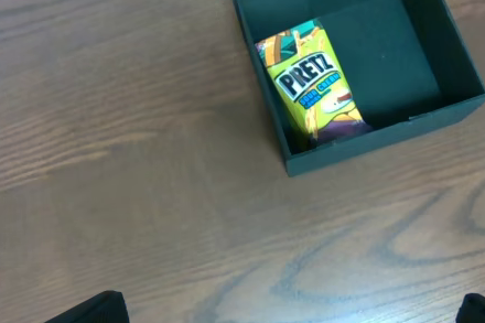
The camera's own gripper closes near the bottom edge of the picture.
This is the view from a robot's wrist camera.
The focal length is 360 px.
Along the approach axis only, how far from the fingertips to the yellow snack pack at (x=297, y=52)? 0.347 meters.
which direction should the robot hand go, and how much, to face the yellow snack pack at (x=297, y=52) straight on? Right: 0.009 meters, then up: 0.030 meters.
